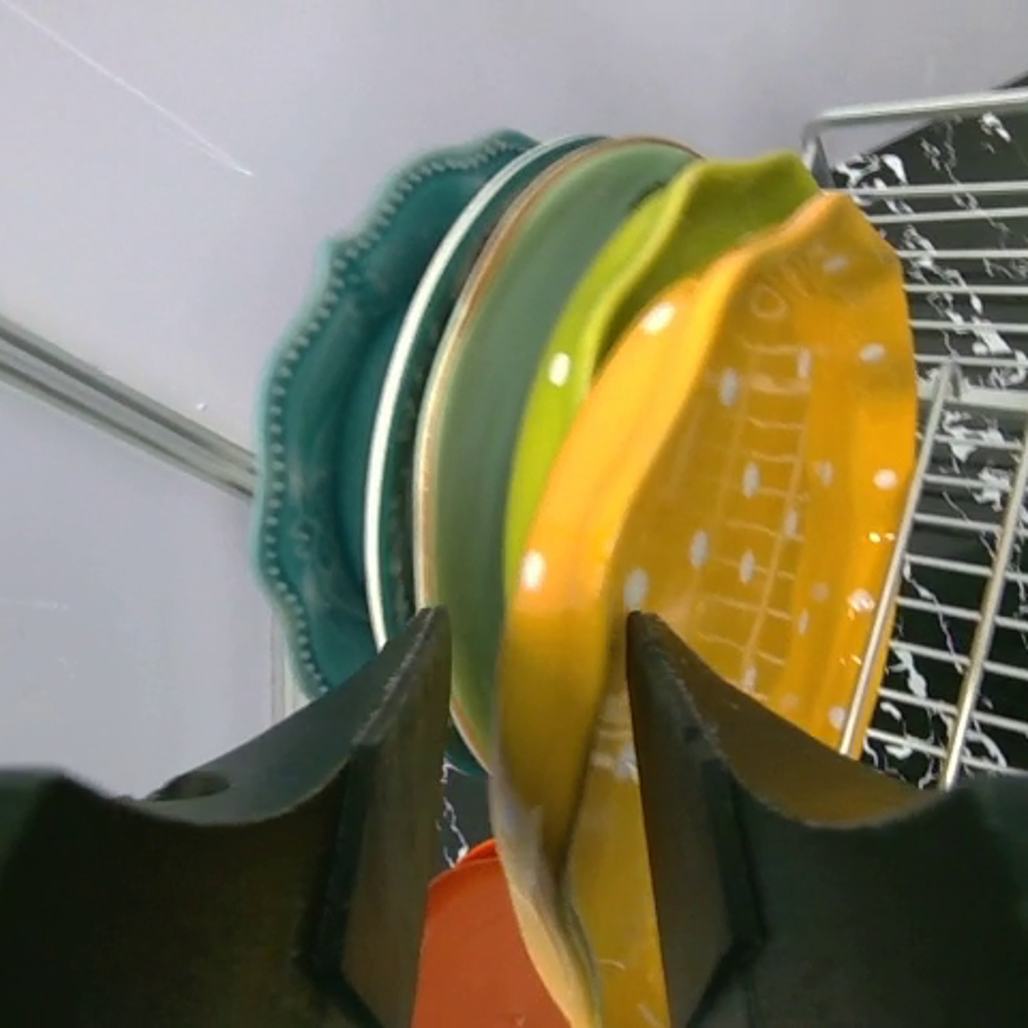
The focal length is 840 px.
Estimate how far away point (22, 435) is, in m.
0.590
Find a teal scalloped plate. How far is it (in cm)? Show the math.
Position in the image: (343, 333)
Endpoints: (285, 624), (433, 152)
Apparent size = sqrt((433 - 285)^2 + (624 - 152)^2) = 495 px
True size ≈ 13.1 cm
Depth = focal length * true size / apparent size = 840 * 13.1 / 495 = 22.2 cm
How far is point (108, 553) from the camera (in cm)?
62.2
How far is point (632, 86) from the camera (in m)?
0.515
